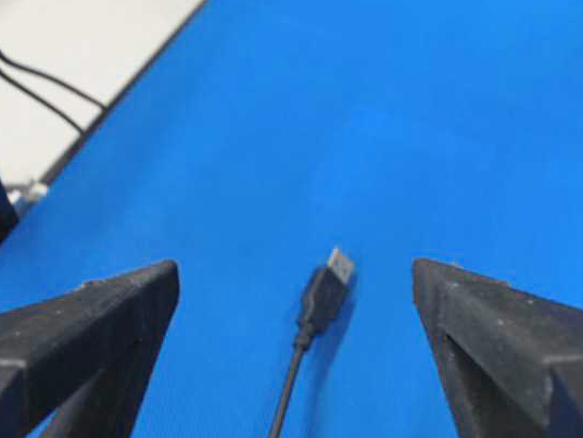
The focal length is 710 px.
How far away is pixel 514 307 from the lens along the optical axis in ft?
0.35

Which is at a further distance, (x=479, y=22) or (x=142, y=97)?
(x=479, y=22)

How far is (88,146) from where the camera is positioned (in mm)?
327

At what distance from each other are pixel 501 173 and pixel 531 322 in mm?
240

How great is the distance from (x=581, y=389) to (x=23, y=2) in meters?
0.40

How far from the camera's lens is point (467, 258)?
29.6 cm

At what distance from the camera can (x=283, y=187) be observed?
31.7 centimetres

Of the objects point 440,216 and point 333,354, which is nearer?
point 333,354

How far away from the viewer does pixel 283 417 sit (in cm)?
24.3

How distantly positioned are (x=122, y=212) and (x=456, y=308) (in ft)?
0.69

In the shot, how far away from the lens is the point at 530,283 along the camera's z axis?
0.29m

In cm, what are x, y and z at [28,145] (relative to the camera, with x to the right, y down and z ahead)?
(-12.3, -3.5, 33.5)

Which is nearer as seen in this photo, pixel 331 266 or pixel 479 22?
pixel 331 266

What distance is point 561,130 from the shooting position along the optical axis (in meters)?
0.35

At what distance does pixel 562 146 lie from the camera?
1.117 ft

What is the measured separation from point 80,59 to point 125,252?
0.443ft

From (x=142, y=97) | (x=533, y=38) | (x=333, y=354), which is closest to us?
(x=333, y=354)

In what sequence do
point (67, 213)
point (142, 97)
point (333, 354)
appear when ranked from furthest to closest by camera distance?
1. point (142, 97)
2. point (67, 213)
3. point (333, 354)

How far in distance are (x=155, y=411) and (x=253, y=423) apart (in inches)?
1.37

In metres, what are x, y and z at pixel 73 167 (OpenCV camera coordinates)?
(-0.098, -0.023, 0.318)

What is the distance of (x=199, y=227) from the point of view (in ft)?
0.99

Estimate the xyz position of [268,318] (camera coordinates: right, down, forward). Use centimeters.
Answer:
(-0.9, 3.9, 27.4)

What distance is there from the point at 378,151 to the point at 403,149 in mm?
12
